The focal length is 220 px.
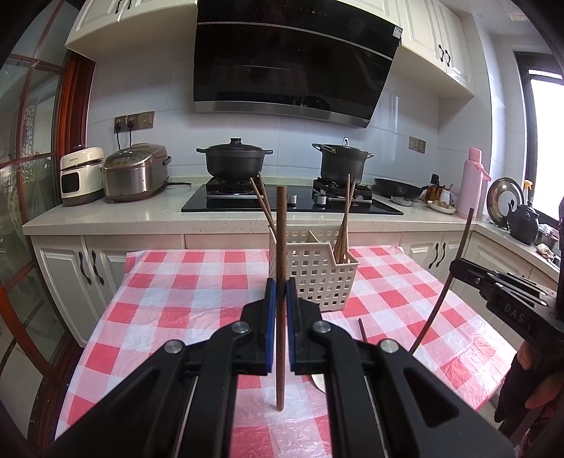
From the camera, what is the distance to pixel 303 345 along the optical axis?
0.229 ft

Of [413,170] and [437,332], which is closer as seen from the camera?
[437,332]

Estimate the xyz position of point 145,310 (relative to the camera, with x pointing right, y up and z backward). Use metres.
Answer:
(-0.257, -0.149, -0.335)

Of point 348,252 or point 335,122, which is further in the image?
point 335,122

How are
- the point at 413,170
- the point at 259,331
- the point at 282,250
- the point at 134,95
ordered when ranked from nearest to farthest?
the point at 259,331, the point at 282,250, the point at 134,95, the point at 413,170

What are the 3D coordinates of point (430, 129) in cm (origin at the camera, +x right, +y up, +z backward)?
(110.5, 75.6, -120.0)

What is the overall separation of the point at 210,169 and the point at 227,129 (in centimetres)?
37.6

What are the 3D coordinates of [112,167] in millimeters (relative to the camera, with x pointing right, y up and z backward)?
(-620, 239, -600)

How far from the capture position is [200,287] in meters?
0.430

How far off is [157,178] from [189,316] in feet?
2.161

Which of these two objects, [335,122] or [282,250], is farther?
[335,122]

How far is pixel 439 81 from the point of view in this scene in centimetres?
84.2

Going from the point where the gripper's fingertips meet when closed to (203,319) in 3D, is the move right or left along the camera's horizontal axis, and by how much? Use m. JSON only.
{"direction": "left", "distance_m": 0.136}

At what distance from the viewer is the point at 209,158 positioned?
0.739 meters

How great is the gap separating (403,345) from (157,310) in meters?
0.450

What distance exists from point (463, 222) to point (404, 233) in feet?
1.469

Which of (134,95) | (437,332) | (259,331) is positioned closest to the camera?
(259,331)

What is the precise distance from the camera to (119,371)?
7.89 inches

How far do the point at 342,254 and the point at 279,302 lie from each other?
29.4cm

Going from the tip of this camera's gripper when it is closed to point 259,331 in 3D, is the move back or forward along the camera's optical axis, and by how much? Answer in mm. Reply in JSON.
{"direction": "back", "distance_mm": 54}

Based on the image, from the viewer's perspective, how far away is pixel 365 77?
0.798m

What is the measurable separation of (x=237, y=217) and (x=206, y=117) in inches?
27.94

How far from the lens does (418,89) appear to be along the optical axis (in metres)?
1.072

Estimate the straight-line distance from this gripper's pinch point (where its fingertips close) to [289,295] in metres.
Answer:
0.026

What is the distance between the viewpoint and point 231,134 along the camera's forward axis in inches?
39.87

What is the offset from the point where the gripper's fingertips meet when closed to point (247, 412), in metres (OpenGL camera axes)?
(-0.041, -0.184, -0.064)

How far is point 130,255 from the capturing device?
1.737ft
